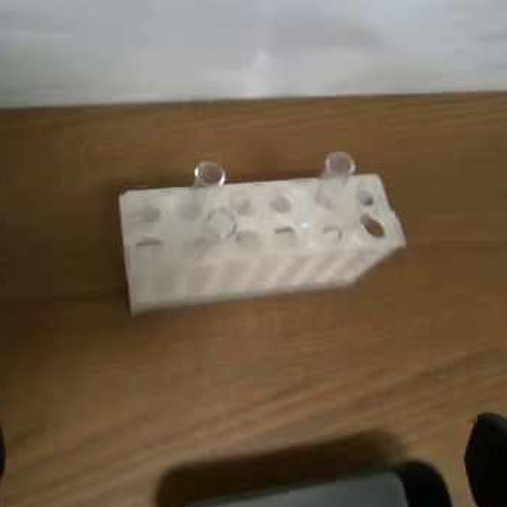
The test tube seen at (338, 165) lands on which side, left or right, if the image is flipped side-to-side?
left
If the hand sits mid-frame, which side of it, left or right, has more room to spare because of the test tube?
left
